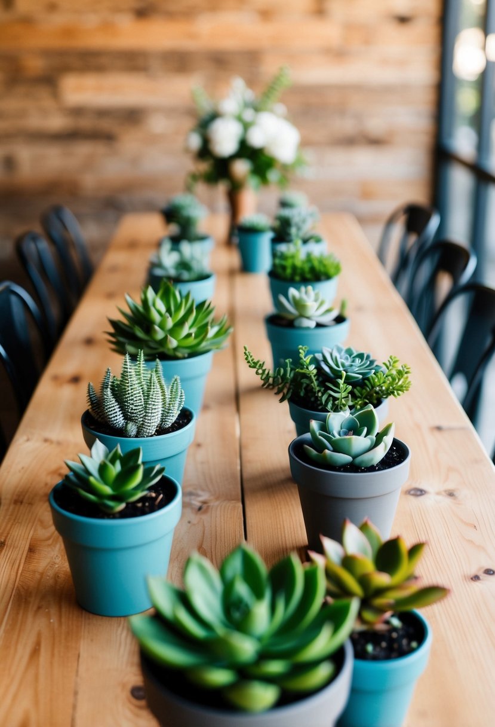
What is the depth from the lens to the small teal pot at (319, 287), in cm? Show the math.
Edges: (269, 290), (336, 294)
True size across the line of sight ≈ 15.0 cm
Size in pixels = sqrt((336 - 269)^2 + (294 - 290)^2) = 67 px
Focal length ≈ 770 px
Depth = focal length * true size / size in pixels = 770 * 15.0 / 67 = 172.4 cm
